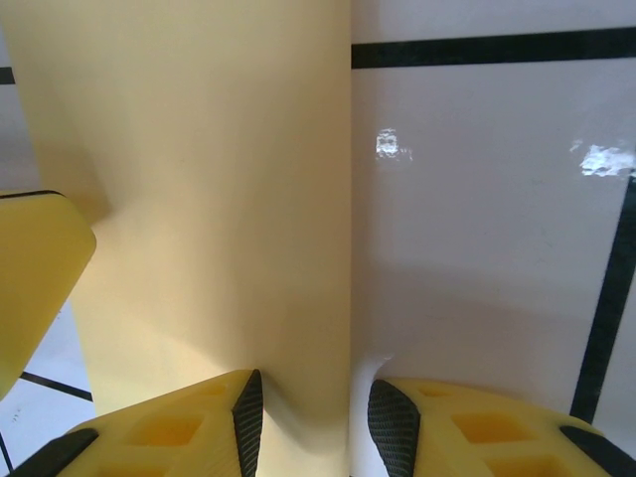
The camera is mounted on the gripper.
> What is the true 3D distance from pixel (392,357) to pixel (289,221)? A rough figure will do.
roughly 3 cm
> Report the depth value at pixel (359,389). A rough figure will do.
roughly 8 cm
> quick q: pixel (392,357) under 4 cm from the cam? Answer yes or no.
no
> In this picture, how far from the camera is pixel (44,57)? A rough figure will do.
roughly 8 cm
